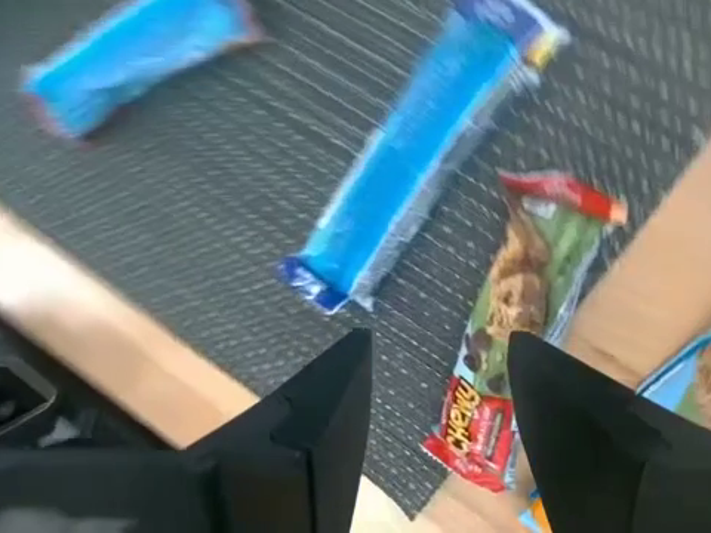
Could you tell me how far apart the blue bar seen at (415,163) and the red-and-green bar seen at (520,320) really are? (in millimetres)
71

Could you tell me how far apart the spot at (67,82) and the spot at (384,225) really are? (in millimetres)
165

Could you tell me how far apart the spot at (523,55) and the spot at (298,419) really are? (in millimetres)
149

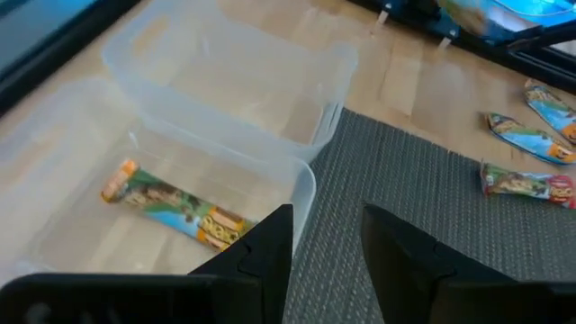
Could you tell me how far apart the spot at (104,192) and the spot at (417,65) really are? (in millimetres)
425

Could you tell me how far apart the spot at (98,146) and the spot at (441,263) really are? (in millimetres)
299

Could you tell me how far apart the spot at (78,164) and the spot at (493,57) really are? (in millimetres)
585

